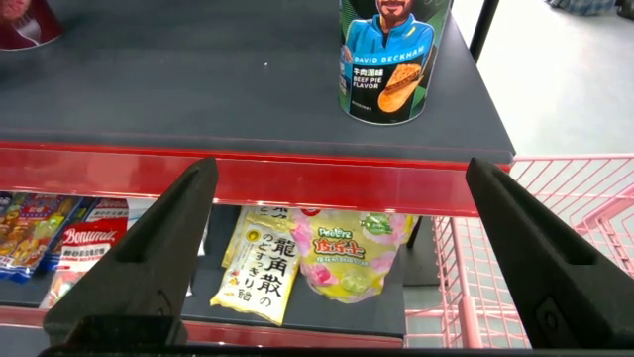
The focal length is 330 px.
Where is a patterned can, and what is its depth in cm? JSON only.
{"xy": [390, 28], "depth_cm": 18.5}
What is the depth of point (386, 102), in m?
0.22
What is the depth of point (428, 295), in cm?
101.9
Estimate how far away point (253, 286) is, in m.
0.57
